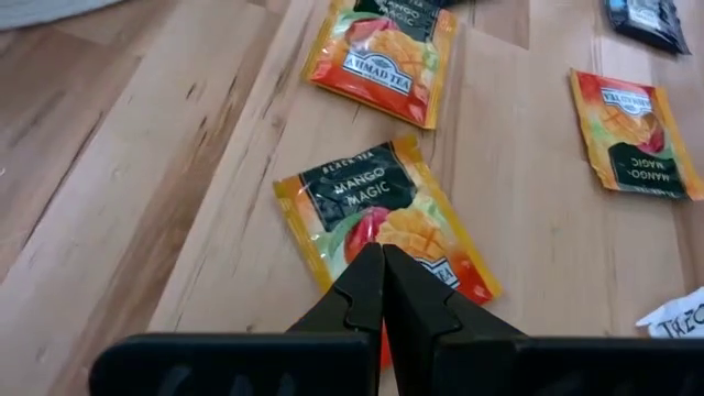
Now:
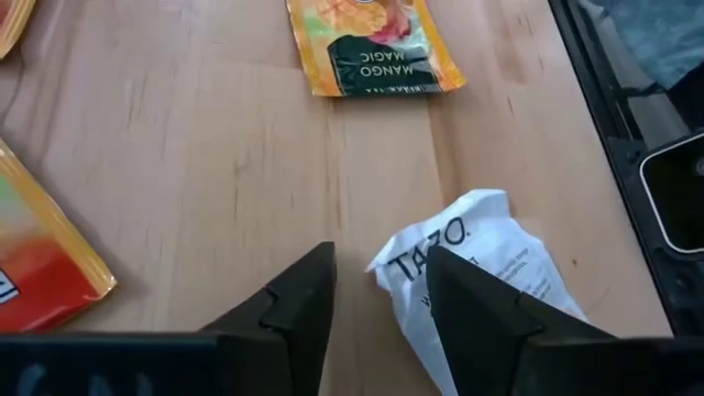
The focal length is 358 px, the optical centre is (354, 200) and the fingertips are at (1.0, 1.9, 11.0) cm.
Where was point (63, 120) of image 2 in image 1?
[457, 172]
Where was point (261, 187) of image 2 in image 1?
[567, 245]
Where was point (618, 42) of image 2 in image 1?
out of view
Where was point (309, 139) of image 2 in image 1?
[594, 216]
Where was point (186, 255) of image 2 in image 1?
[528, 282]
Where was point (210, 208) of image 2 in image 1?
[539, 253]
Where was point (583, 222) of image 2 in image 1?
out of view
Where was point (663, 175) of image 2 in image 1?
out of view
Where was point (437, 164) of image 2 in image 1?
[680, 259]
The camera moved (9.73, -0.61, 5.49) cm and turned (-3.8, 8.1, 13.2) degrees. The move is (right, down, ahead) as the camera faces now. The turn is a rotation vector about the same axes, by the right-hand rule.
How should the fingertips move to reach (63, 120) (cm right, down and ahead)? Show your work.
In image 1: (457, 172)
Lens distortion: small
Corrected for the turn = (457, 172) rotated by (3.8, -8.1, -13.2) degrees = (394, 133)
Disparity in x = 394 - 63 = 331 px
Pixels from centre = 394 - 354 = 40 px
Depth = (focal length * move right - pixels from centre * move ahead) / disparity = (358 * 9.73 - 40 * 5.49) / 331 = (3483.34 - 219.6) / 331 = 3263.74 / 331 = 9.9 cm
Right of the camera = (x - centre x) * depth / focal length = (63 - 354) * 9.9 / 358 = -8.0 cm
Down from the camera = (y - centre y) * depth / focal length = (120 - 200) * 9.9 / 358 = -2.2 cm
From the fingertips = (right, down, depth) - fingertips = (-8.0, -2.2, 9.9) - (1.0, 1.9, 11.0) = (-9.0, -4.1, -1.1) cm
Is that point where the fingertips would close? no
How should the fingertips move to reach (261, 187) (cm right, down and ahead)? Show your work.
In image 1: (567, 245)
Lens distortion: small
Corrected for the turn = (567, 245) rotated by (3.8, -8.1, -13.2) degrees = (505, 178)
Disparity in x = 505 - 261 = 244 px
Pixels from centre = 505 - 354 = 151 px
Depth = (focal length * move right - pixels from centre * move ahead) / disparity = (358 * 9.73 - 151 * 5.49) / 244 = (3483.34 - 828.99) / 244 = 2654.35 / 244 = 10.9 cm
Right of the camera = (x - centre x) * depth / focal length = (261 - 354) * 10.9 / 358 = -2.8 cm
Down from the camera = (y - centre y) * depth / focal length = (187 - 200) * 10.9 / 358 = -0.4 cm
From the fingertips = (right, down, depth) - fingertips = (-2.8, -0.4, 10.9) - (1.0, 1.9, 11.0) = (-3.8, -2.3, -0.1) cm
Is that point where the fingertips would close? no
